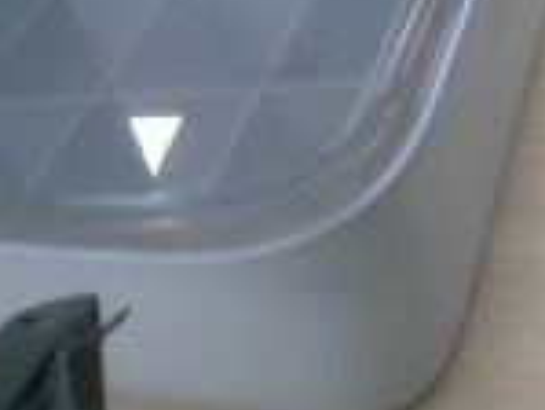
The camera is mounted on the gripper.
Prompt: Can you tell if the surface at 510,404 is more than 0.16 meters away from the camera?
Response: yes

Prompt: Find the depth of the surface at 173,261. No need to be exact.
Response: 0.18 meters

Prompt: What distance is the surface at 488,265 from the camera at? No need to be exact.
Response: 0.24 meters

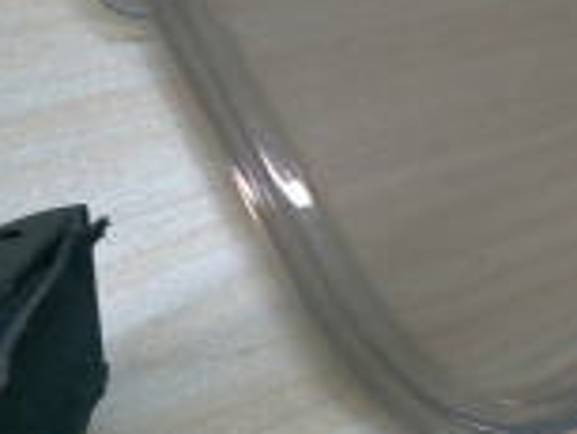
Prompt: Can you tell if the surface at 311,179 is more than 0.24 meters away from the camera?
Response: no

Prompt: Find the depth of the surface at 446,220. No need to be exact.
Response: 0.16 meters

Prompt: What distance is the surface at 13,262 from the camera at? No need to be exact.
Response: 0.08 meters

